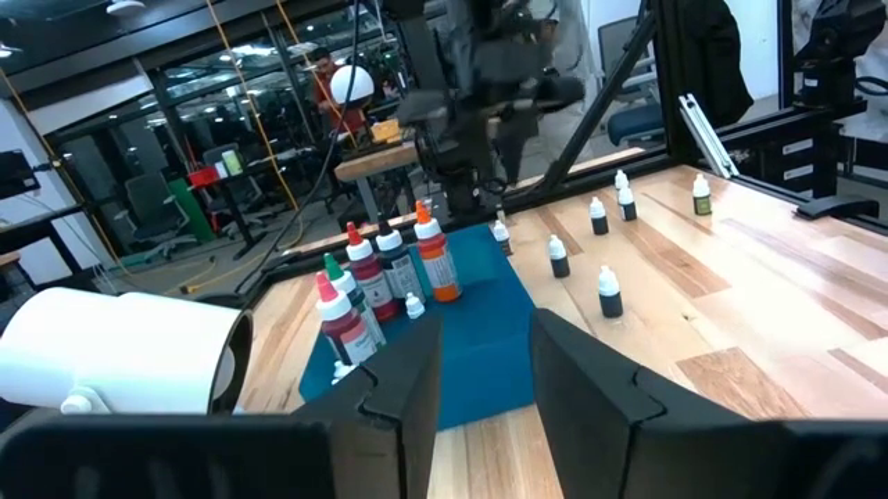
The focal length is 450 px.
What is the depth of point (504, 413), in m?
0.344
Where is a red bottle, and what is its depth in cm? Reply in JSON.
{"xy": [343, 327], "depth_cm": 37.8}
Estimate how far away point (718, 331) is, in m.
0.355
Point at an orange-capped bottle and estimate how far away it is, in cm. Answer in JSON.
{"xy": [436, 257], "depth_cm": 49.2}
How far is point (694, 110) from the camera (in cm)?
68.5
